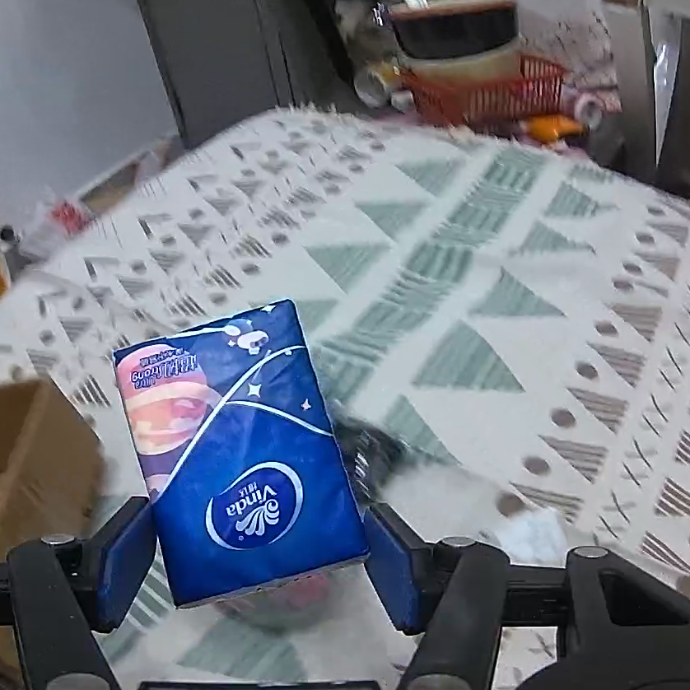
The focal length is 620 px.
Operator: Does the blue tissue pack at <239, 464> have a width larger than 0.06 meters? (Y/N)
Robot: N
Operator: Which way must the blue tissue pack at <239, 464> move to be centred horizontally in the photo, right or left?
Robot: right
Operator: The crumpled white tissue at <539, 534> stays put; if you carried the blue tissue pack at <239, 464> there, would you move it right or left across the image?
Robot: right
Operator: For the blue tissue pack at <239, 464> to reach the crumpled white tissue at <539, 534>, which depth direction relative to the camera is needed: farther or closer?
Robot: farther
